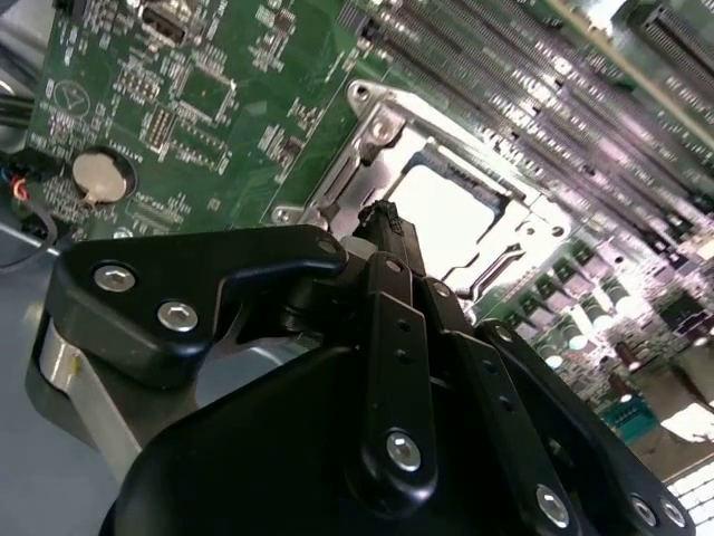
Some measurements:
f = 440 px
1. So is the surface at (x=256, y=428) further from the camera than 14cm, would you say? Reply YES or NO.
NO
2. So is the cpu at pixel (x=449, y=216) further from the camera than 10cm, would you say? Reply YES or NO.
YES
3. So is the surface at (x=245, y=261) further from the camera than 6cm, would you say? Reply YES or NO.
YES
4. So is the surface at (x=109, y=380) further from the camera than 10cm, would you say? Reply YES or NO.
NO
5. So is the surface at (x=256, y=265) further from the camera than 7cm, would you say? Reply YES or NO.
YES
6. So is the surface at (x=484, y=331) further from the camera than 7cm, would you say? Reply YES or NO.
YES
